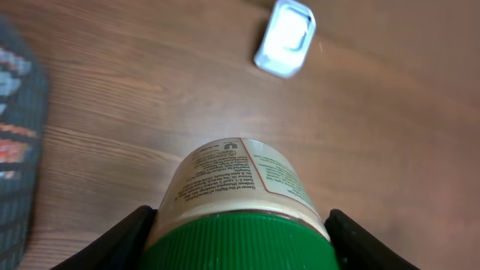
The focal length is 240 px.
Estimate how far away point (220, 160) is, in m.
0.10
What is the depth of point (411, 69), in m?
0.69
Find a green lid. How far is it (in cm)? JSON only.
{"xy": [242, 241], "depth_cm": 6.3}
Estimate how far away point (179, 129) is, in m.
0.48
